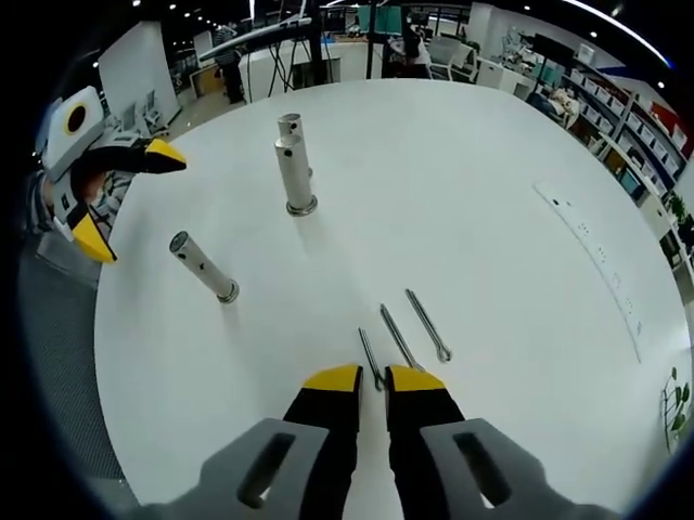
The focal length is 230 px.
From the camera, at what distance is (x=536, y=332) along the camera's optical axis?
0.13 meters

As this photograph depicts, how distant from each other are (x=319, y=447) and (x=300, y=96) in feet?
1.62

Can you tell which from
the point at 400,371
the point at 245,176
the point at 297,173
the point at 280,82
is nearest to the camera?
the point at 400,371

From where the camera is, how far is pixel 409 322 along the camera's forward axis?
13.8 cm

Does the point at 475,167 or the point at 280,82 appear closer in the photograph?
the point at 475,167

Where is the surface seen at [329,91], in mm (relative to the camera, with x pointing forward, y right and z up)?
(362, -64, 348)

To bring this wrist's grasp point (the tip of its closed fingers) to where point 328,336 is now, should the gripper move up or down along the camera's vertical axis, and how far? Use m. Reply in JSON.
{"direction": "up", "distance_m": 0.019}

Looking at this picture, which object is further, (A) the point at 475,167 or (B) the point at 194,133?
(B) the point at 194,133

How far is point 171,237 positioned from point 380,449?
251 mm

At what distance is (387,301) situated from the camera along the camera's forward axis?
14.5 cm

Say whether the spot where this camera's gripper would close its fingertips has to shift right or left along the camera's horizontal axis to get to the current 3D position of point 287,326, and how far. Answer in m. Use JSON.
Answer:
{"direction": "left", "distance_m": 0.050}

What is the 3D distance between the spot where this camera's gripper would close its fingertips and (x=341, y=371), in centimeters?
2.9

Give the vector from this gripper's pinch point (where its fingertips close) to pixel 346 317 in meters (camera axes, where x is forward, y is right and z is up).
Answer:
(0.014, -0.013, 0.029)

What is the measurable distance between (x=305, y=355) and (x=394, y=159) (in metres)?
0.20

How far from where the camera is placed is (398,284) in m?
0.15

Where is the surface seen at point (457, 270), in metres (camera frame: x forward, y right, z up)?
(0.158, 0.070, -0.004)

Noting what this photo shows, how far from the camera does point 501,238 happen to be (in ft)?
0.57

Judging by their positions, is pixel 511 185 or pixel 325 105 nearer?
pixel 511 185

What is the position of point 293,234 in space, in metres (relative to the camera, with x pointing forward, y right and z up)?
(0.172, -0.052, 0.024)

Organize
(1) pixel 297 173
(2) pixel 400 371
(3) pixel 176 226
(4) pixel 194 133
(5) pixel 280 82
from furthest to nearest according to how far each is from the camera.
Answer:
(5) pixel 280 82, (4) pixel 194 133, (3) pixel 176 226, (1) pixel 297 173, (2) pixel 400 371

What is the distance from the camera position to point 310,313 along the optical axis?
0.460 ft

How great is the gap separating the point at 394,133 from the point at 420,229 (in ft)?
0.53

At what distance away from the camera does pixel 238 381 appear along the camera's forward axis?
0.12m

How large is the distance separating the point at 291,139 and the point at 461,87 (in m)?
0.63

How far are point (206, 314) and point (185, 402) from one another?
69mm

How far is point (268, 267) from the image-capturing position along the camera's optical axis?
15.7 cm

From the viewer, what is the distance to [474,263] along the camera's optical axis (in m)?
0.16
